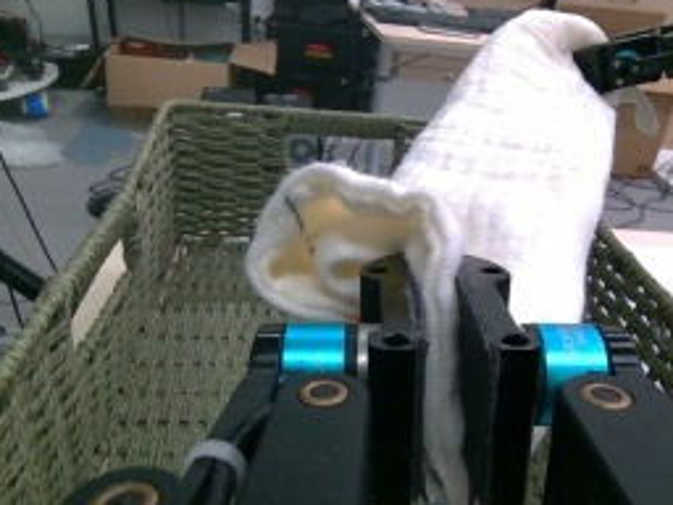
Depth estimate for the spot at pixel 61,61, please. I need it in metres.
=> 2.83 m
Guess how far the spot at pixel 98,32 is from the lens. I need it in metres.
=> 2.86 m
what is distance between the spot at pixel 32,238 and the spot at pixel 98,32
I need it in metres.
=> 1.51 m
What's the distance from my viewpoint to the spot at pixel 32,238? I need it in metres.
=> 1.76 m
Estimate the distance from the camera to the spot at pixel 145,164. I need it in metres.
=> 0.33 m
